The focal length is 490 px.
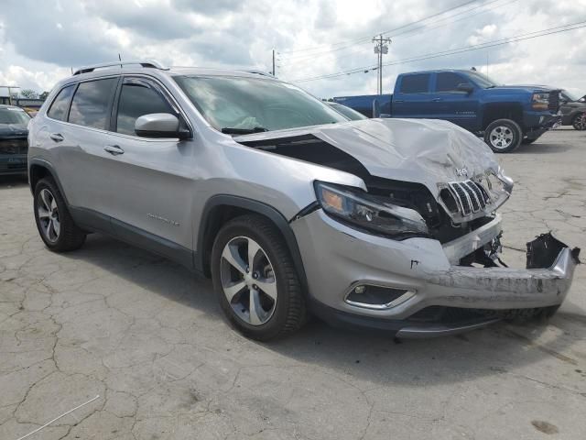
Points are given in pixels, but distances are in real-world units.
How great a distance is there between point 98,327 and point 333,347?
64.9 inches

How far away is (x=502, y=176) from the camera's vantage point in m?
3.64

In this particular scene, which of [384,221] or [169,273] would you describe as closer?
[384,221]

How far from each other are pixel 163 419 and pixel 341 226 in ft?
4.34

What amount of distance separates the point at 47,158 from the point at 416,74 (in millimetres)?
10968

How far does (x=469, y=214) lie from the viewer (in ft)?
9.77

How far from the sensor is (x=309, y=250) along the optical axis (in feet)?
8.98

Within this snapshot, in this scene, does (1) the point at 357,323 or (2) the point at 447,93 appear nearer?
(1) the point at 357,323

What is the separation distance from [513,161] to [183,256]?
31.1 ft

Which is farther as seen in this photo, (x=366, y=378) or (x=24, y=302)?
(x=24, y=302)

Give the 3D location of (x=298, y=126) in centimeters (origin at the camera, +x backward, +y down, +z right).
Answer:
(-368, -70, 4)

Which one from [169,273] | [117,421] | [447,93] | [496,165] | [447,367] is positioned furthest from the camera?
[447,93]

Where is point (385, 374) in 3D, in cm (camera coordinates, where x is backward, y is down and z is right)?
(-280, 88, 53)

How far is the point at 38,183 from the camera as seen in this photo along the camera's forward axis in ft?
17.1

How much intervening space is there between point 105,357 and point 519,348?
256cm

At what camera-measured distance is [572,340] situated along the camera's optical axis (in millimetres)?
3166

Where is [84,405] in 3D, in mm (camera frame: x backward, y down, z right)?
(-2533, 955, -1073)

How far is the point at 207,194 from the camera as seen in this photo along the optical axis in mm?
3242

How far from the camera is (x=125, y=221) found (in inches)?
159

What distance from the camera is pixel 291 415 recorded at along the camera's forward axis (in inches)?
96.3

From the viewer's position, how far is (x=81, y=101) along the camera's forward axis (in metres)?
4.68

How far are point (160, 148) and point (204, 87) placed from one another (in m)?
0.58

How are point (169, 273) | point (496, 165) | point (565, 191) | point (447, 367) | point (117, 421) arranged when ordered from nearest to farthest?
point (117, 421) → point (447, 367) → point (496, 165) → point (169, 273) → point (565, 191)
